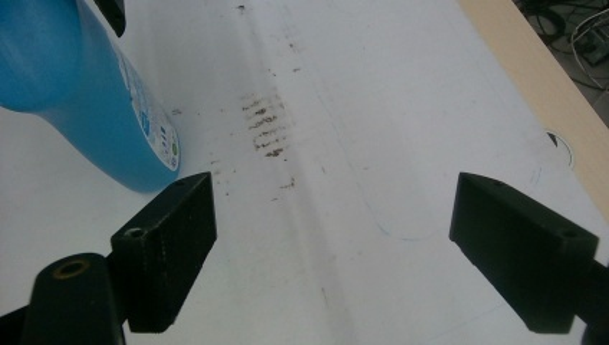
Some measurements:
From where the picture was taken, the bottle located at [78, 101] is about 14.8 cm away.
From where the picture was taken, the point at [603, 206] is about 30.8 cm away.
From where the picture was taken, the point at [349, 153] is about 29.3 cm away.
